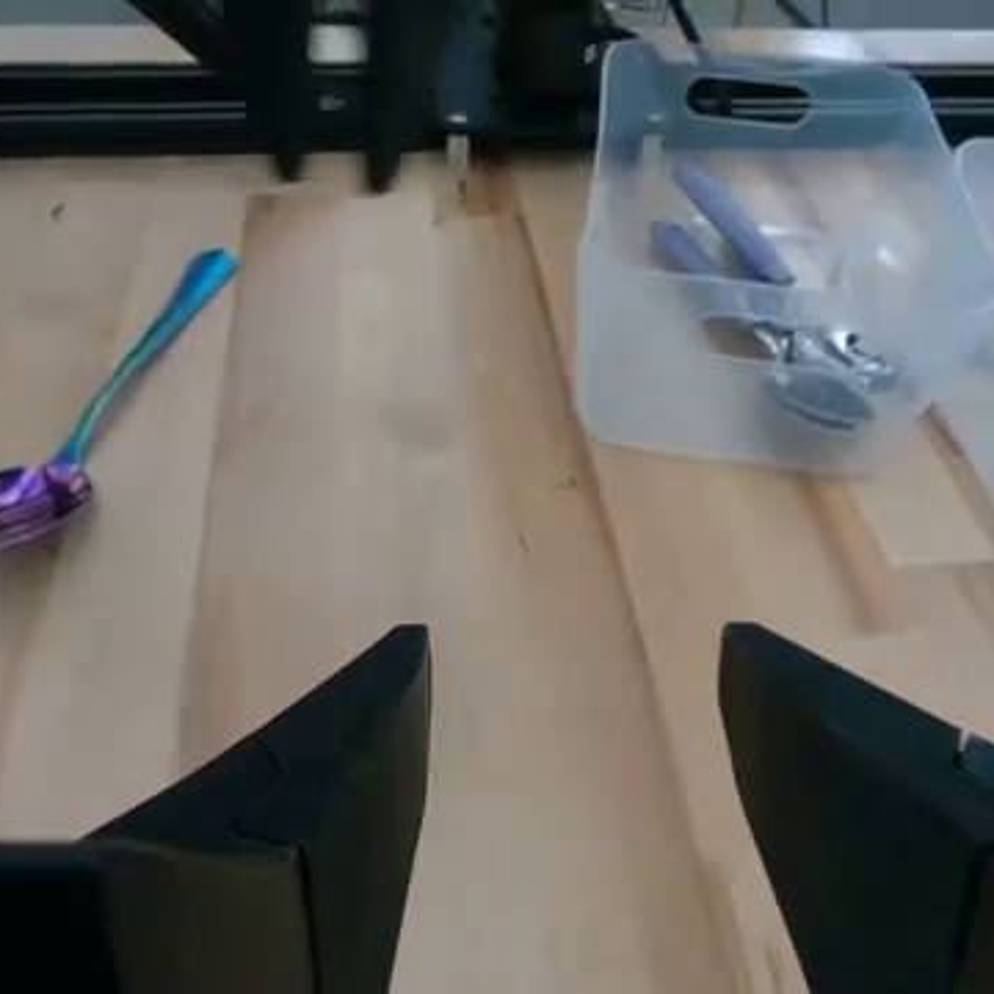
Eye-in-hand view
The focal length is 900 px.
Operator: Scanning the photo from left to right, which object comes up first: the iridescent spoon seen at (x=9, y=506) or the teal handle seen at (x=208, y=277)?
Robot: The iridescent spoon
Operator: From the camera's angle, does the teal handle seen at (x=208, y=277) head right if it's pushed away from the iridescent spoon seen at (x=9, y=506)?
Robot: Yes
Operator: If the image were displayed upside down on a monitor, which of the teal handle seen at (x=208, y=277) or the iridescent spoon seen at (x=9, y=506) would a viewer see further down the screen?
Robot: The teal handle
